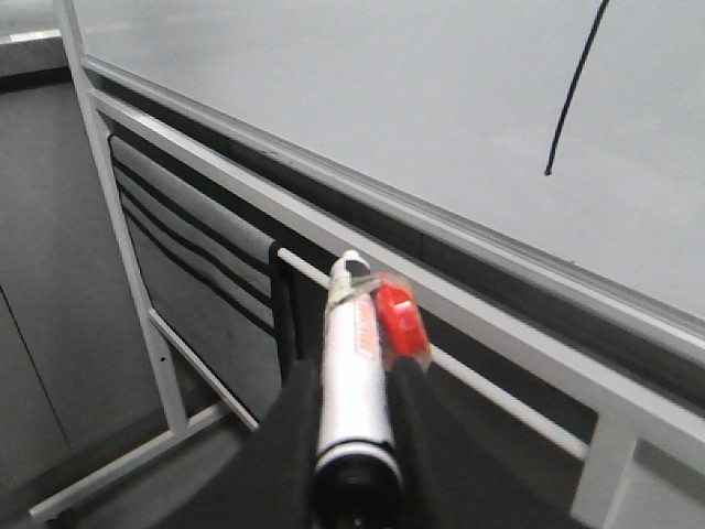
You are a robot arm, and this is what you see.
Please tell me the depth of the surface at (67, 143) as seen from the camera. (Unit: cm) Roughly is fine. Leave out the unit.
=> 78
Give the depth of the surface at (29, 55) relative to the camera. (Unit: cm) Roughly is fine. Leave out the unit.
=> 70
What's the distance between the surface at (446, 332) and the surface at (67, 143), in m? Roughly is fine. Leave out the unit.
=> 0.67
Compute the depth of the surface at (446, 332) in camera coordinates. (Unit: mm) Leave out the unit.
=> 348
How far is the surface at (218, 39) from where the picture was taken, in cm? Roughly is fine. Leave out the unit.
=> 44
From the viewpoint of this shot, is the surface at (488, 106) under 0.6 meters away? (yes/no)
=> yes
